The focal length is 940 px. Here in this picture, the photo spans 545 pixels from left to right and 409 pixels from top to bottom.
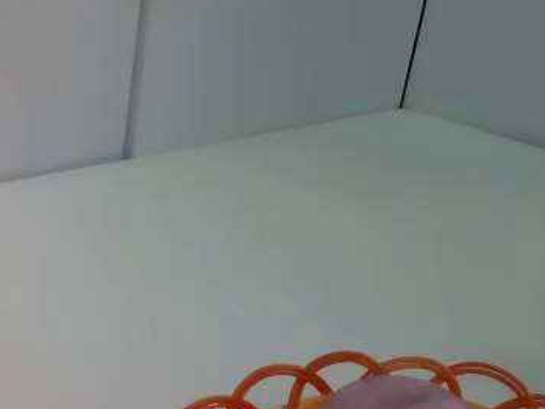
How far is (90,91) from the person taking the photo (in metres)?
0.57

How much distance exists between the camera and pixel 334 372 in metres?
0.40

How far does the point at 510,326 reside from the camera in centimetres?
46.5

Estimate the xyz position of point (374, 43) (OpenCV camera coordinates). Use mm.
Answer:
(87, -138, 805)

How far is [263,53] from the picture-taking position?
686 millimetres

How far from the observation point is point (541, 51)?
32.08 inches

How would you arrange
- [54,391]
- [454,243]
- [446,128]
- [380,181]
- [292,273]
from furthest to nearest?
[446,128], [380,181], [454,243], [292,273], [54,391]

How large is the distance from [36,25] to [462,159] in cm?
37.1

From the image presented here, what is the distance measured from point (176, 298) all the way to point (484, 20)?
1.660ft

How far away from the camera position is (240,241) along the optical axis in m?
0.52

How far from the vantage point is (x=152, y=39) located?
1.935 ft

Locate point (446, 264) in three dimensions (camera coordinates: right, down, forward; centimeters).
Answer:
(9.9, 3.4, 53.2)

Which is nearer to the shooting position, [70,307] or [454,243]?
[70,307]

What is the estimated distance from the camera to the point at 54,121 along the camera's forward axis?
55.4cm

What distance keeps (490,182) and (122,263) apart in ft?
1.11

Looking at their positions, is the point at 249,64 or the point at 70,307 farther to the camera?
the point at 249,64

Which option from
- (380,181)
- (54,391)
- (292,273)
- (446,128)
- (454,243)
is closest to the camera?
(54,391)

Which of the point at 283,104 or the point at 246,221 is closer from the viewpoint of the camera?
the point at 246,221

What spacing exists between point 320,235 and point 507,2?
1.255 feet

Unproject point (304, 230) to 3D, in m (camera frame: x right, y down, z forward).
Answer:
(0.019, 0.015, 0.548)

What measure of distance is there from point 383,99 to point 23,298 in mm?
503

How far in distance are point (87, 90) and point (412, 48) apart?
395mm

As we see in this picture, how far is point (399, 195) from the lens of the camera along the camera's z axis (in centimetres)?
63.9
